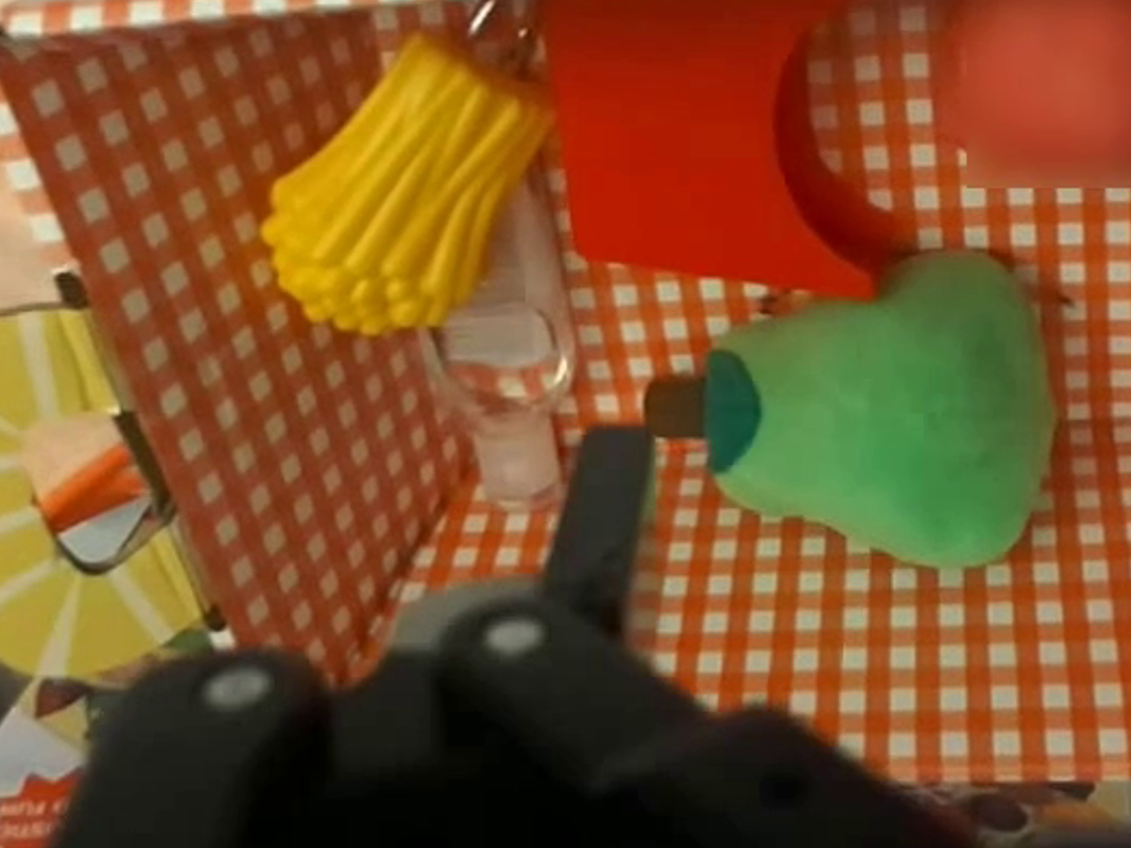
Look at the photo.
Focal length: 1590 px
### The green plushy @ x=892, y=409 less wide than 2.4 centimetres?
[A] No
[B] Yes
A

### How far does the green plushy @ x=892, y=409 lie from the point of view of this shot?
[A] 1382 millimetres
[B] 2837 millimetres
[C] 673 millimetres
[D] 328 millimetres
D

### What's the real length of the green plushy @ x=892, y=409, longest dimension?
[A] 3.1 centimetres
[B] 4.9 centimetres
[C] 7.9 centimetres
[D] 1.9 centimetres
C

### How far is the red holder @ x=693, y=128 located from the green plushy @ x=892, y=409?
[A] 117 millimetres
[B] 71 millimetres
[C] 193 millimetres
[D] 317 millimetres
B

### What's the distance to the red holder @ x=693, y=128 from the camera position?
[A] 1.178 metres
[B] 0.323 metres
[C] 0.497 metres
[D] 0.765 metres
B

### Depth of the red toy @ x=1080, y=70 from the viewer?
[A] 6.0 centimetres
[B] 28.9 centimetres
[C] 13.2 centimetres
B

